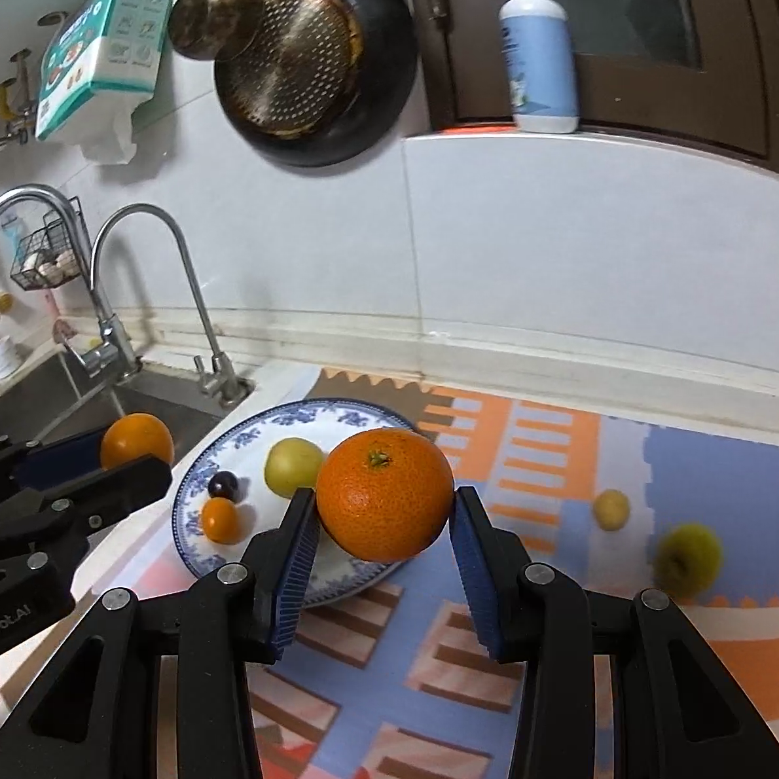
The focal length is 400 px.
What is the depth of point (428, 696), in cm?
17.1
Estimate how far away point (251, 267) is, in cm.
46.8
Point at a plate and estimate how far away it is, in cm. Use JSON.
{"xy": [321, 421], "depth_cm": 37.4}
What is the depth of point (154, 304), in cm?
60.4
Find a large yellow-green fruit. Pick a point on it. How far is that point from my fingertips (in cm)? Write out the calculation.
Where the fingertips would meet: at (387, 500), depth ≈ 12.9 cm
Large yellow-green fruit: at (292, 463), depth ≈ 28.2 cm
Ahead = object depth - fingertip depth = 28.2 - 12.9 = 15.3 cm
Right of the fingertips ≈ -6.7 cm
Down from the fingertips ≈ 1.7 cm
Straight-line distance = √(ahead² + right² + down²) = √(15.3² + (-6.7)² + 1.7²) = 16.8 cm
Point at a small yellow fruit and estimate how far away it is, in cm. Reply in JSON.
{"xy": [613, 504], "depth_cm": 23.6}
